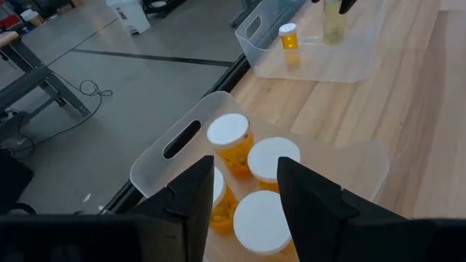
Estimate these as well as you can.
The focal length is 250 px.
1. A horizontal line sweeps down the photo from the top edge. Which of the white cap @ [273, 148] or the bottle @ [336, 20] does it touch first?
The bottle
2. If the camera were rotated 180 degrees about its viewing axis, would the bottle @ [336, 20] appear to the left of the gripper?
Yes
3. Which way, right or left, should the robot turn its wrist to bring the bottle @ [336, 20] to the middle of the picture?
Right
